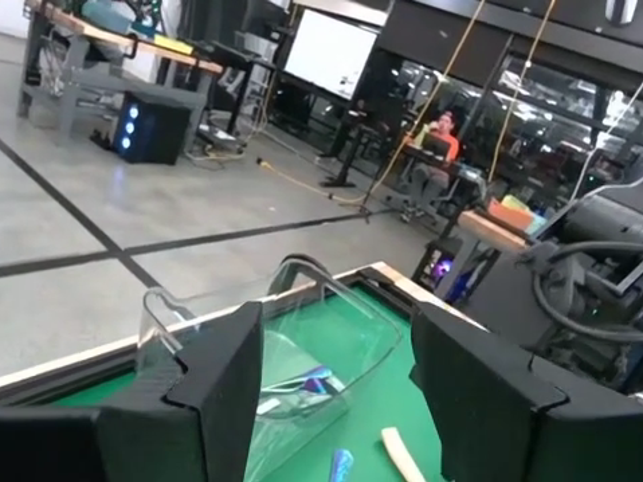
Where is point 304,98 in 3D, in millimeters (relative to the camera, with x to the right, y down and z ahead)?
(-246, -1922, 5879)

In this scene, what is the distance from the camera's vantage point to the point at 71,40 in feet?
9.222

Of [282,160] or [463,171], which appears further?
[282,160]

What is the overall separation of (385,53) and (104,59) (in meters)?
3.294

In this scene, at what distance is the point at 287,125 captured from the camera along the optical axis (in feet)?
19.791

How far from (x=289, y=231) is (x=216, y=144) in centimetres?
162.3

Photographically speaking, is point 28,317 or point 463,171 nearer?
point 28,317

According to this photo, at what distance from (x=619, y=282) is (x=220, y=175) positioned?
12.172 feet

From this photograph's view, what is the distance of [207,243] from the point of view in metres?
2.607

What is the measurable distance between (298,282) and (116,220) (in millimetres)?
2120

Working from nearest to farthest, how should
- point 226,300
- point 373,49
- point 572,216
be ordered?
point 572,216, point 226,300, point 373,49

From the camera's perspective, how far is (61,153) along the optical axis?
288.8 cm

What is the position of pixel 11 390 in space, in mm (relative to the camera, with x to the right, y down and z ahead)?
(-249, 120, 332)

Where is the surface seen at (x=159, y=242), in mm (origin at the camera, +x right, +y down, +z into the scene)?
(-914, 7, 2391)

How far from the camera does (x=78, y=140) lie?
3.232 metres

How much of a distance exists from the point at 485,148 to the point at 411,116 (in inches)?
37.31

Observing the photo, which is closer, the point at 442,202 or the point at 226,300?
the point at 226,300

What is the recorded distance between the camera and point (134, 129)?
3.154 meters

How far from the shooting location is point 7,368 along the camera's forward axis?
4.316 feet

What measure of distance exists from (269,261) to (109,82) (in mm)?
1774

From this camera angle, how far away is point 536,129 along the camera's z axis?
4.568 meters

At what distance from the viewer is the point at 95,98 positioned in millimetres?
3214

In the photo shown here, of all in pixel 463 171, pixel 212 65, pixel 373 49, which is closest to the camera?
pixel 212 65
